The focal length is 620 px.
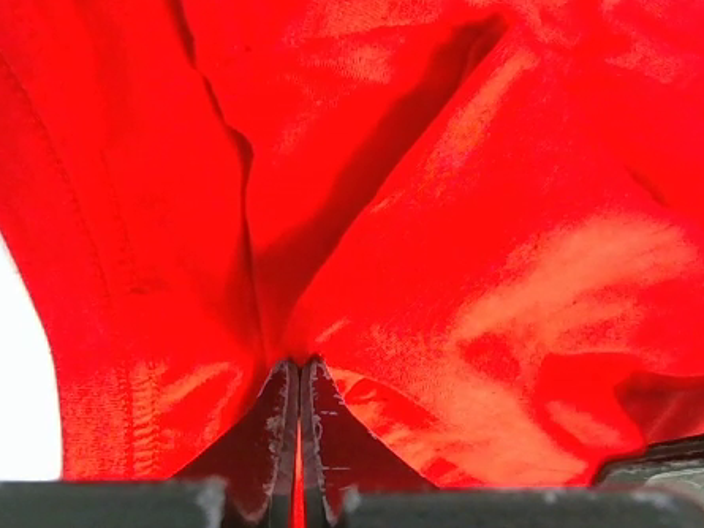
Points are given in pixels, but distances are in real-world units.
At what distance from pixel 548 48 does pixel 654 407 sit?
0.153 m

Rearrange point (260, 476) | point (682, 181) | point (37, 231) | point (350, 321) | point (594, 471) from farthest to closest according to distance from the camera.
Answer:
point (594, 471)
point (682, 181)
point (350, 321)
point (37, 231)
point (260, 476)

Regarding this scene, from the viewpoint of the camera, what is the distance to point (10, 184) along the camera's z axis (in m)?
0.119

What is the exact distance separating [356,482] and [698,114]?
0.523 ft

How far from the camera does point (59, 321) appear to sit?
0.138 meters

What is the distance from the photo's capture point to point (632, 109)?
6.83 inches

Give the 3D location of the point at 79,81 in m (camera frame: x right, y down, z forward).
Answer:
(-0.051, -0.034, 0.113)

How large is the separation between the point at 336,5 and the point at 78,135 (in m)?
0.056

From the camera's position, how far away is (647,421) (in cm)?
23.8

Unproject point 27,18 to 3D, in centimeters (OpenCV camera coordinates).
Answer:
(-5.6, -4.3, 10.5)

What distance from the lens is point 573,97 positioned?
16.1 cm

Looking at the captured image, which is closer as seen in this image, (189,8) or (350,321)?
(189,8)

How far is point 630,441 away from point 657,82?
12.6 centimetres

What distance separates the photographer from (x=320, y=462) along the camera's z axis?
0.085m

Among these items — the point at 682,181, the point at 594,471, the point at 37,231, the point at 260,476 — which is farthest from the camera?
the point at 594,471

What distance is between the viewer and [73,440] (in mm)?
154

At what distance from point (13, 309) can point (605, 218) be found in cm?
15.1

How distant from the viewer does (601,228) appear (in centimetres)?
17.3

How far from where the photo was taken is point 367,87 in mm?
134

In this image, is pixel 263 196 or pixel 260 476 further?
pixel 263 196

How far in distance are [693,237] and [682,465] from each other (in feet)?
0.262

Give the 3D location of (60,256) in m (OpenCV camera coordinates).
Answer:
(-0.063, -0.002, 0.130)

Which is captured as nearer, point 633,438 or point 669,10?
point 669,10
